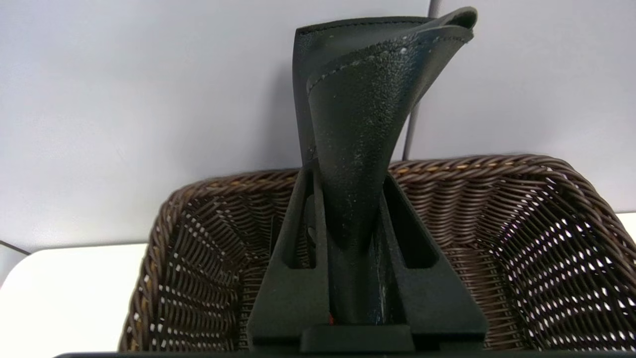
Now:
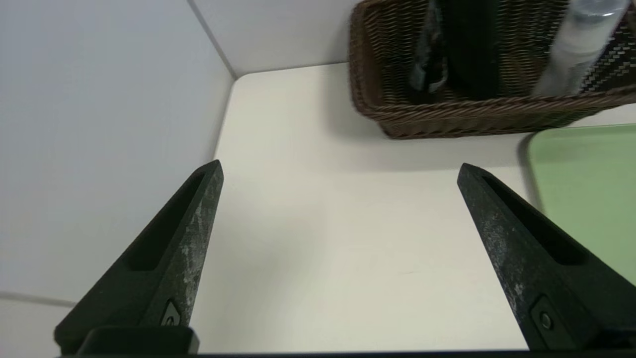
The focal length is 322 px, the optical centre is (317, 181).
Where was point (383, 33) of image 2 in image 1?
[234, 227]
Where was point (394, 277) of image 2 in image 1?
out of view
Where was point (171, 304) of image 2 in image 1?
on the gripper
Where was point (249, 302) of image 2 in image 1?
out of view
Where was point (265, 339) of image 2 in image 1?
out of view
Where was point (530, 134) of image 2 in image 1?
out of view
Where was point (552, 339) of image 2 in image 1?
on the gripper
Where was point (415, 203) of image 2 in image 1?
out of view
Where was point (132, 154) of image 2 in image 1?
out of view
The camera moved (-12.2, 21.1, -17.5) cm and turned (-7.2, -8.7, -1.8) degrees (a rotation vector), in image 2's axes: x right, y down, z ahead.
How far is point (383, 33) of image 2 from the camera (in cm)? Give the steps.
In image 1: (234, 227)
Lens distortion: small
Corrected for the turn = (234, 227) rotated by (7.2, 8.7, 1.8) degrees = (284, 184)
Parallax in y = 184 - 33 = 151 px
Pixels from centre = 184 - 181 = 3 px
Depth = (focal length * move down - pixels from centre * move ahead) / parallax = (322 * 21.1 - 3 * (-17.5)) / 151 = (6794.2 - (-52.5)) / 151 = 6846.7 / 151 = 45.3 cm
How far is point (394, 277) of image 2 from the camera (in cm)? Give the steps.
In image 1: out of view, so can't triangulate
Depth ~ 35.9 cm
